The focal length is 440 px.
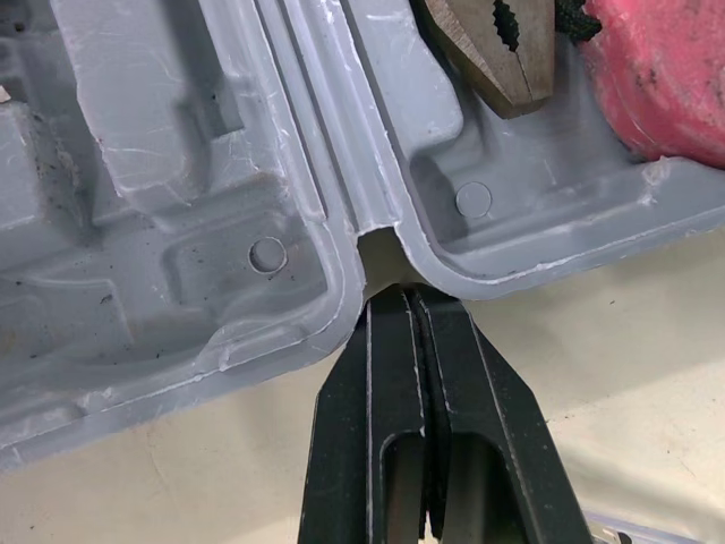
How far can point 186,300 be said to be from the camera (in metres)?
0.10

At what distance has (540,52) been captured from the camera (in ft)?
0.28

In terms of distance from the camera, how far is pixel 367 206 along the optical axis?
3.29 inches

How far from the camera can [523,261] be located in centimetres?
8.3

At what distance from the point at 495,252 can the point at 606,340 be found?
0.04 metres

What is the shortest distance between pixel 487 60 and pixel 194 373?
0.08m

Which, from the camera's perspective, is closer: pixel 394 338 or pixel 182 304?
pixel 394 338

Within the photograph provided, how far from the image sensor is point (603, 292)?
0.10 m

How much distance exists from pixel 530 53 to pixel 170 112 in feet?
0.24

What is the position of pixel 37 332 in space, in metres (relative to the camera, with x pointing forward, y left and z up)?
(0.097, 0.072, -0.013)

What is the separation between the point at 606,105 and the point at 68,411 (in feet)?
0.40

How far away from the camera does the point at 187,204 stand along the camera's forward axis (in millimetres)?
91

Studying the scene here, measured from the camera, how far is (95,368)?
9.3cm

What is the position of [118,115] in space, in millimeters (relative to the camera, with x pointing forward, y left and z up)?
(88, 49, 31)

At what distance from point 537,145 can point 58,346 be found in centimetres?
11.3

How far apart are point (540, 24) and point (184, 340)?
9.7cm

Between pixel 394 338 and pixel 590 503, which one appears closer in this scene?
pixel 394 338

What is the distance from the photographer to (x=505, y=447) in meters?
0.06

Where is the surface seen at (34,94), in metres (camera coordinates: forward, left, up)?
(0.091, 0.068, 0.037)

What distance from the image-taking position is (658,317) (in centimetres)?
10.3
